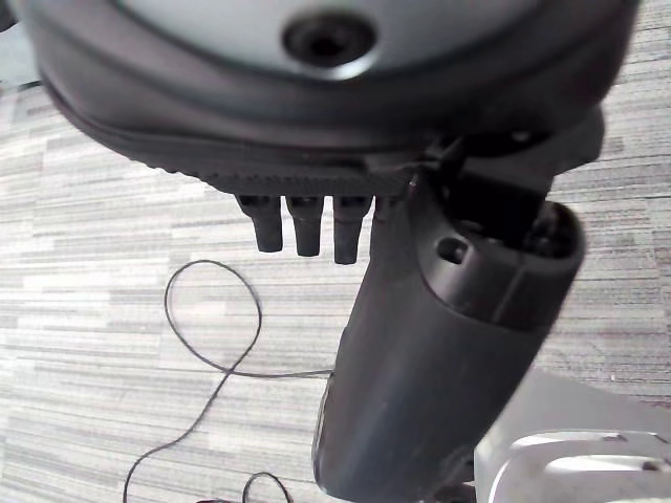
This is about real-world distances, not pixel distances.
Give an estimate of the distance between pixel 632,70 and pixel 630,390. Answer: roughly 0.572 m
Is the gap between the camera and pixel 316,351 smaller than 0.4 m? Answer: no
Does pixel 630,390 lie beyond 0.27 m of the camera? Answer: yes
